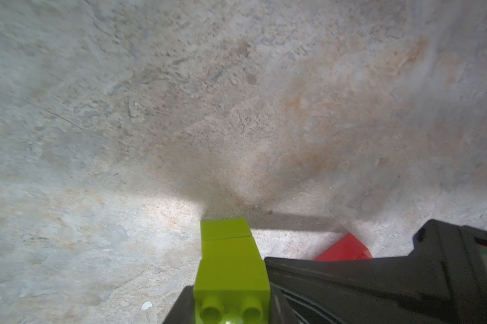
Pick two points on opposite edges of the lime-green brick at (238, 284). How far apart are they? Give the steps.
Actual span ≈ 3.1 cm
Endpoints: (195, 284), (269, 284)
Apparent span = 269 - 195 = 74 px
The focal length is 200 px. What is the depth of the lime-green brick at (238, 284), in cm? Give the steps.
Distance from the camera = focal length × actual span / apparent span = 200 × 3.1 / 74 = 8.4 cm
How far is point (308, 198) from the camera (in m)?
0.140
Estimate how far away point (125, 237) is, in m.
0.126
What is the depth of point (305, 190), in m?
0.137
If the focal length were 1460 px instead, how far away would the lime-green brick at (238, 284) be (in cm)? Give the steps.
Distance from the camera = focal length × actual span / apparent span = 1460 × 3.1 / 74 = 61.2 cm
